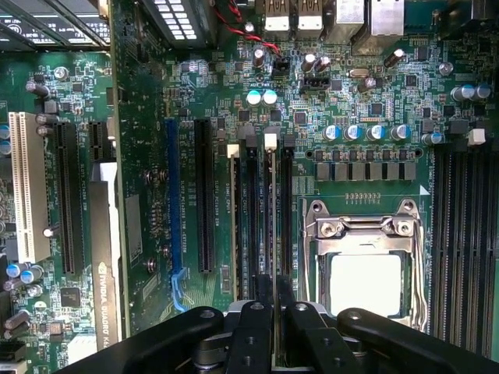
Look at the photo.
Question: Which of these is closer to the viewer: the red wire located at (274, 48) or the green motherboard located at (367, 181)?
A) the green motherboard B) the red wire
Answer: B

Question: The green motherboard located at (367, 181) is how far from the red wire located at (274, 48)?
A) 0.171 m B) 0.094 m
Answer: B

